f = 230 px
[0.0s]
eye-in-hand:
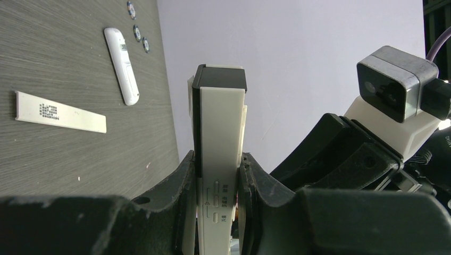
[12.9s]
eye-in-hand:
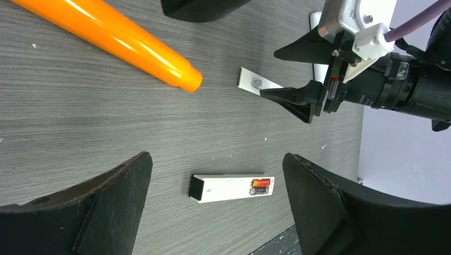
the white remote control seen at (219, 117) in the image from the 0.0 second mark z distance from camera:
0.100 m
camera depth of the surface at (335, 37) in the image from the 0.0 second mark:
0.810 m
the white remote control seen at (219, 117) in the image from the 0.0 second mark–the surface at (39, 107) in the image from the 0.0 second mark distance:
0.243 m
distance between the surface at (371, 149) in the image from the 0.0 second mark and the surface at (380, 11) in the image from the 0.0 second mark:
0.892 m
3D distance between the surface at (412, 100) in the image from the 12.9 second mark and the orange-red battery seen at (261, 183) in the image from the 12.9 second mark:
0.210 m
